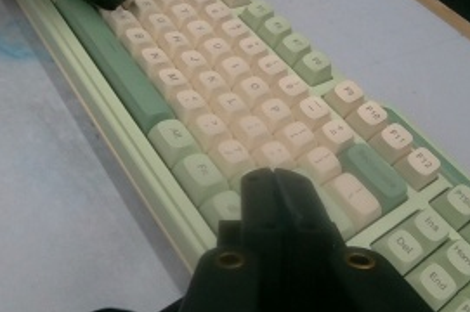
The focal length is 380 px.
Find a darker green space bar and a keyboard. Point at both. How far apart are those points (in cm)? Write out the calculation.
Darker green space bar: at (146, 106), depth ≈ 18.3 cm
Keyboard: at (219, 99), depth ≈ 19.5 cm
Gap across the image ≈ 3.5 cm
Depth gap = 19.5 - 18.3 = 1.2 cm
Straight-line distance = sqrt(gap across the image^2 + depth gap^2) = sqrt(3.5^2 + 1.2^2) = 3.7 cm
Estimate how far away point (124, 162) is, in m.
0.185
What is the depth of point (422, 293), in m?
0.158
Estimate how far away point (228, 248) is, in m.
0.077
